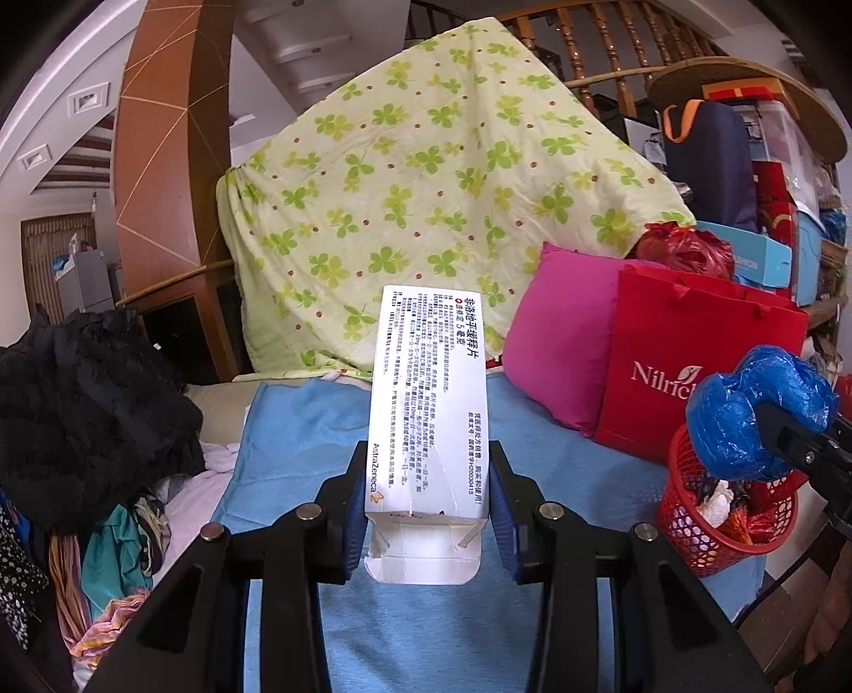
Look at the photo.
In reality, the white medicine box at (429, 395) is 41 mm wide.
The green clover-print quilt at (426, 187) has a depth from the camera of 991 mm.
Between the white medicine box at (429, 395) and the blue blanket at (330, 427), the more distant from the lens is the blue blanket.
The camera sees the pink cushion at (559, 347) at a depth of 620 mm.
